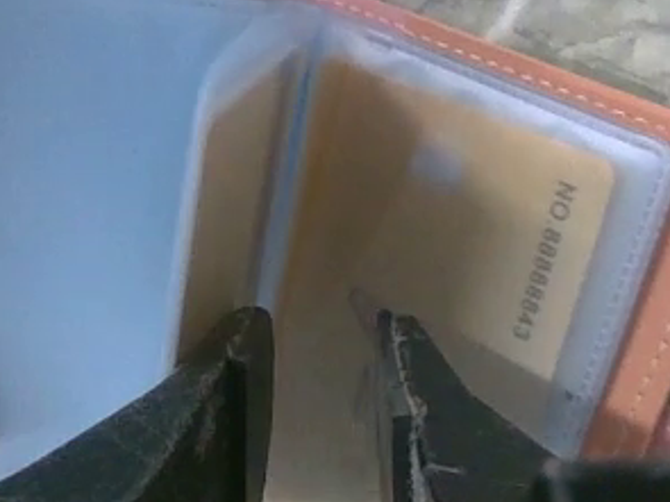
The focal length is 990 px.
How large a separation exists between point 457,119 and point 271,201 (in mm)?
33

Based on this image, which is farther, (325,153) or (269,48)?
(325,153)

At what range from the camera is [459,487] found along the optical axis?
81 mm

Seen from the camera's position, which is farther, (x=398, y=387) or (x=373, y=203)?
(x=373, y=203)

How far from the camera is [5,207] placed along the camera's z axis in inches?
5.46

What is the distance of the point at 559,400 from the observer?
0.149 metres

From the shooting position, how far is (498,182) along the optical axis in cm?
14.7

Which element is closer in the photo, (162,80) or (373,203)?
(162,80)

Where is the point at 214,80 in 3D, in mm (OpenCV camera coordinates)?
(-16, -22, 129)

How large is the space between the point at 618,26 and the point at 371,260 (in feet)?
0.177

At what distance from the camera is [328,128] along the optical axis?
6.30 inches

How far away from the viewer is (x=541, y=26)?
143 mm

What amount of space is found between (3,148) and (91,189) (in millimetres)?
13

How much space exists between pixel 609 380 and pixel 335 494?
0.060 m

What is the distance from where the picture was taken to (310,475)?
183mm

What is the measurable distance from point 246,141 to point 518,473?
7.1 cm

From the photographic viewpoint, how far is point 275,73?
0.464ft

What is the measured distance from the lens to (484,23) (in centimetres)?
14.8

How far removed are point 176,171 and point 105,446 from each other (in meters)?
0.047

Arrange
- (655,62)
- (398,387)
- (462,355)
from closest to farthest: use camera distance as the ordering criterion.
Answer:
(398,387) < (655,62) < (462,355)

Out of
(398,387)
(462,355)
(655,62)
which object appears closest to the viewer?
(398,387)

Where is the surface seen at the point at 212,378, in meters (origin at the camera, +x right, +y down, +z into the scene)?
(-0.014, 0.015, 0.115)

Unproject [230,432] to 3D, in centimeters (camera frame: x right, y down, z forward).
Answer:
(-1.3, 2.2, 12.3)
